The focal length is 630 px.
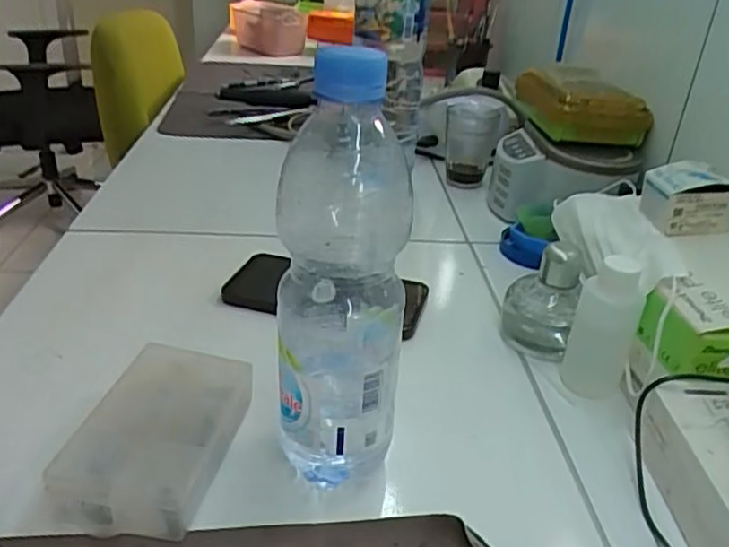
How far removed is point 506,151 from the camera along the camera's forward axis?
71.5 cm

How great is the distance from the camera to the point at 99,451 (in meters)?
0.34

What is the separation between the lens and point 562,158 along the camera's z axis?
0.65 m

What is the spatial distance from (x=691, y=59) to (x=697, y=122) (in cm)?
6.1

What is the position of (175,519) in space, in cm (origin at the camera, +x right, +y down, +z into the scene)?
(-9.5, 12.4, 32.6)

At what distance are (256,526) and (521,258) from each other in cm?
38.0

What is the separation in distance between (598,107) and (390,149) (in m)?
0.43

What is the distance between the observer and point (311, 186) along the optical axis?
363mm

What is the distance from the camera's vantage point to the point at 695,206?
1.592ft

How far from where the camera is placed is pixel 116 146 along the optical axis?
104.3 centimetres

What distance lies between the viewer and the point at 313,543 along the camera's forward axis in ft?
1.10

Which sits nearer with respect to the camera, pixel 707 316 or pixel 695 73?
pixel 707 316

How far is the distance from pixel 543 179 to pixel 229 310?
350mm

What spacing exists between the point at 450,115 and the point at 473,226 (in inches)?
5.42

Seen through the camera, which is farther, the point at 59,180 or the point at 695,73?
the point at 59,180

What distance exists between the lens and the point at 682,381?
39.5 cm

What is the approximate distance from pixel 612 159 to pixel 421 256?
0.22 meters

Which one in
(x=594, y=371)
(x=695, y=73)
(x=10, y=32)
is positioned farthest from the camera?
(x=10, y=32)

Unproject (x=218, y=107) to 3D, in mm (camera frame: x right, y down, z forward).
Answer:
(-223, -255, 985)

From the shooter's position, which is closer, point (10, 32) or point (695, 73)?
point (695, 73)

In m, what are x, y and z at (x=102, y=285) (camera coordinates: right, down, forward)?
(-0.238, 0.011, 0.591)

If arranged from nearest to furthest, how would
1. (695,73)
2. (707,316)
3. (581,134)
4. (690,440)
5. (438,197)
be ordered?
1. (690,440)
2. (707,316)
3. (695,73)
4. (581,134)
5. (438,197)

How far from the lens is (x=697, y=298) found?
0.41 meters
